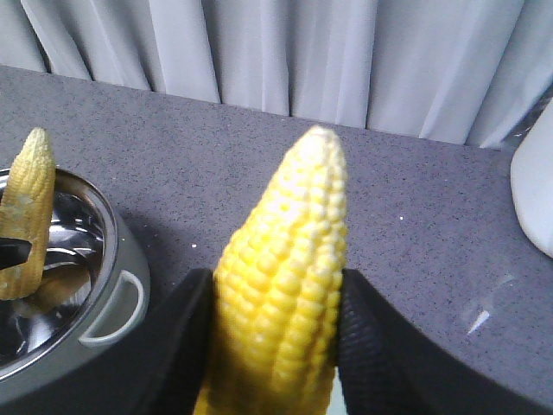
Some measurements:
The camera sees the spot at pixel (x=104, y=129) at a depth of 70.6 centimetres.
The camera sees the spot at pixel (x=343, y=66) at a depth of 60.6 centimetres.
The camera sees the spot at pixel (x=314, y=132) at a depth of 11.6 centimetres.
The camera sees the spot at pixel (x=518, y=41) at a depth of 53.8 centimetres.
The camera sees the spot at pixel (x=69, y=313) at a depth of 48.4 centimetres.
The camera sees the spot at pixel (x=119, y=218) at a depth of 45.0 centimetres.
